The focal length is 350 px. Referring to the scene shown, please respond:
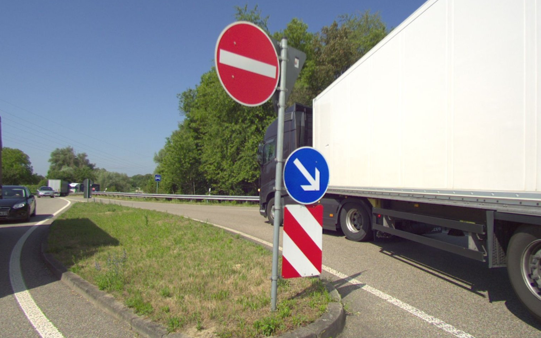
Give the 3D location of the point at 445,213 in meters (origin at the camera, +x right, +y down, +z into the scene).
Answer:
(2.82, 0.70, 5.74)

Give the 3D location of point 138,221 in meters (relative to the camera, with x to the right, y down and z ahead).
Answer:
(-4.92, 1.89, 13.07)

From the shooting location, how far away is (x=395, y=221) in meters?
7.71

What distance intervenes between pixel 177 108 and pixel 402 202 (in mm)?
57572

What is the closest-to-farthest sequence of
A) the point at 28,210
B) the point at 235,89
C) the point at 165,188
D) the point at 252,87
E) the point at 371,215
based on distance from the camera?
1. the point at 235,89
2. the point at 252,87
3. the point at 371,215
4. the point at 28,210
5. the point at 165,188

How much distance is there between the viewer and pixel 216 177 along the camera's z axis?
3960 cm

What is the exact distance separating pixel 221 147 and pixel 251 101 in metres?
30.9

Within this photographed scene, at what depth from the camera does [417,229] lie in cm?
609

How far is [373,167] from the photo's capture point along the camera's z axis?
7308mm

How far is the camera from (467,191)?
4521 millimetres

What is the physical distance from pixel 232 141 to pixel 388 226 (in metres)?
27.8

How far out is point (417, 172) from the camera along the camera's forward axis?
560 centimetres

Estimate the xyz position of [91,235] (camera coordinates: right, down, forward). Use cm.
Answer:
(-466, 168, 910)

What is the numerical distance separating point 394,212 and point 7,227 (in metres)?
13.2

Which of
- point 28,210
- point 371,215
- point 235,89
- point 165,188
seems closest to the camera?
point 235,89

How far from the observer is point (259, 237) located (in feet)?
30.6

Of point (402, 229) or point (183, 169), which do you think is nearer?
point (402, 229)

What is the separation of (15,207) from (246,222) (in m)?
9.01

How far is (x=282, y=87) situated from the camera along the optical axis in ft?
12.2

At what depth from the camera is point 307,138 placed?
35.1 ft

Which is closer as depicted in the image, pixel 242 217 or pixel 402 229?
pixel 402 229

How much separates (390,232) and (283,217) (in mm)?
4455

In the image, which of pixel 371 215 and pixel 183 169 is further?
pixel 183 169
